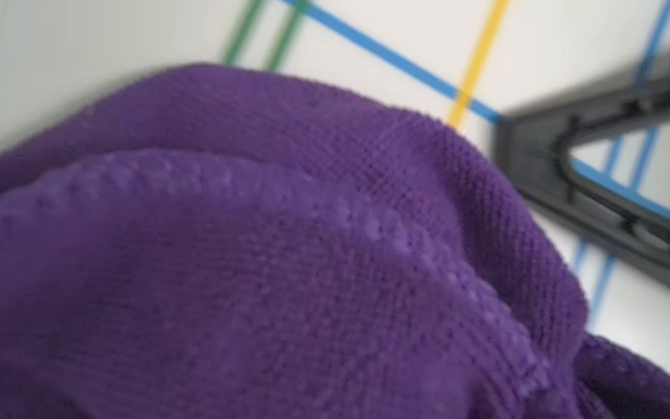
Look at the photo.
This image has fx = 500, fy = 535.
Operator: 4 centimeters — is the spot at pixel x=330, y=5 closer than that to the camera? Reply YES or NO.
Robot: NO.
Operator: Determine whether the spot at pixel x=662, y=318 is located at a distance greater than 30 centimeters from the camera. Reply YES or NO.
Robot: NO.
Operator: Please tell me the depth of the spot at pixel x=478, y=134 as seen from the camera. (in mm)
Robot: 102
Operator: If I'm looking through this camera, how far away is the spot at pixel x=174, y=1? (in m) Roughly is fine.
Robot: 0.09
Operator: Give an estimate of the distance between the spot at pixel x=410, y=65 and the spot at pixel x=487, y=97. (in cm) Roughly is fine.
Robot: 2
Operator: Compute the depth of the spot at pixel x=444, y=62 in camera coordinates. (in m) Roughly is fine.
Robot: 0.10
